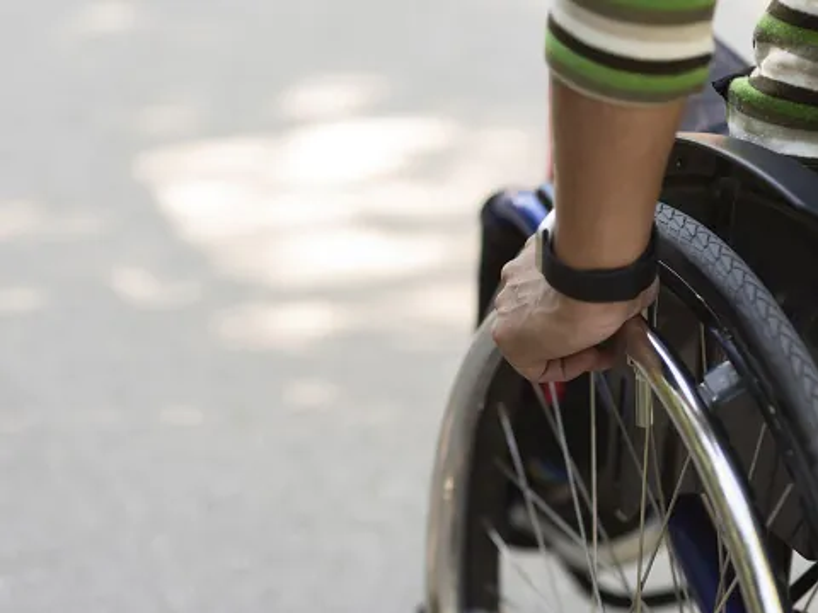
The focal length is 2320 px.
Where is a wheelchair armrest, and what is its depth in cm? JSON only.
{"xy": [762, 174], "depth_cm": 132.3}
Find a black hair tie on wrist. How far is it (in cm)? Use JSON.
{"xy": [597, 278], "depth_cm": 128.1}
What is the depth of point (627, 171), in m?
1.236
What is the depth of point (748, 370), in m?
1.268
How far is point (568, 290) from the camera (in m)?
1.291
